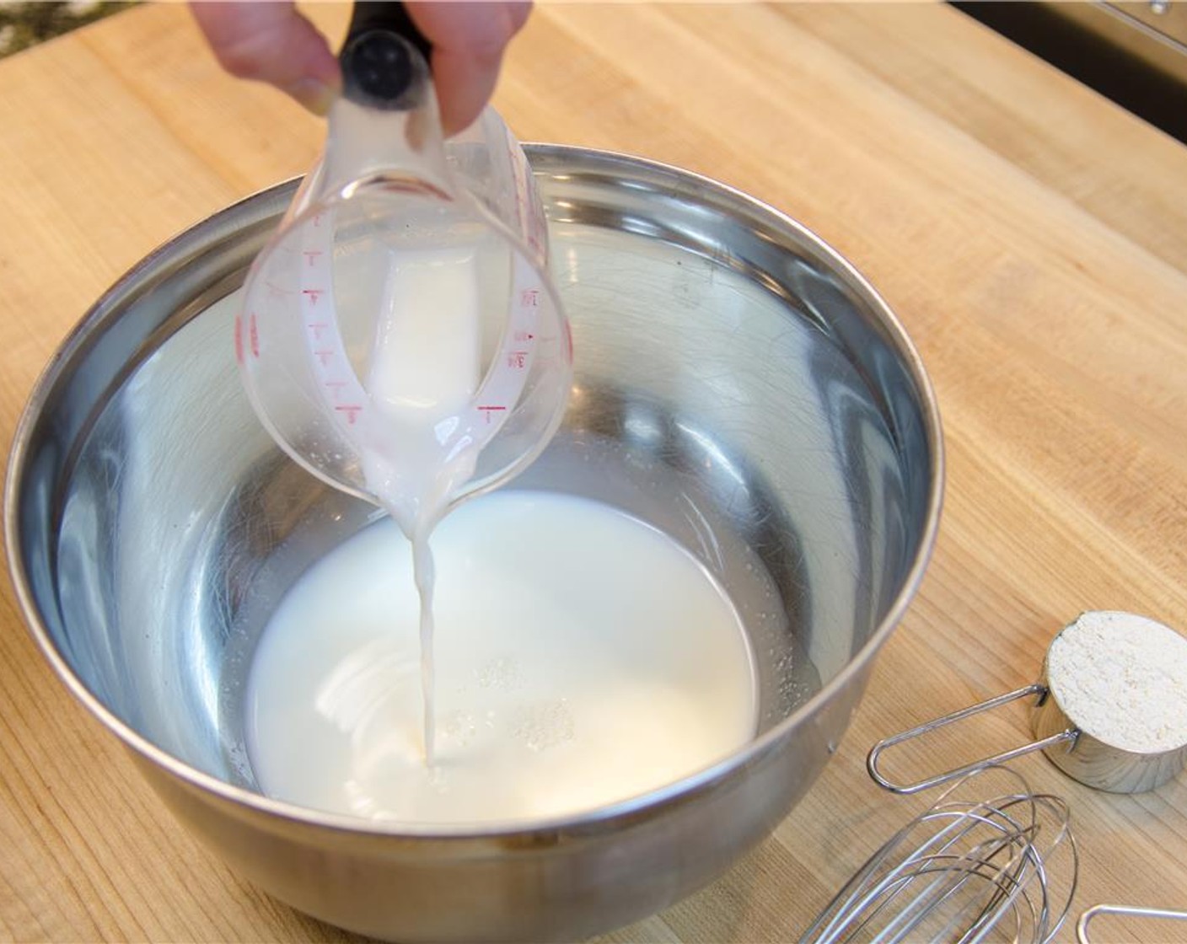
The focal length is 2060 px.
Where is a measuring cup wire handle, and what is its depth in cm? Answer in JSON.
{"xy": [951, 720], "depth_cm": 70.4}
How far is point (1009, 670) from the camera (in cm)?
72.8
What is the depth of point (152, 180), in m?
0.886
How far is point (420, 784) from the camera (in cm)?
71.1
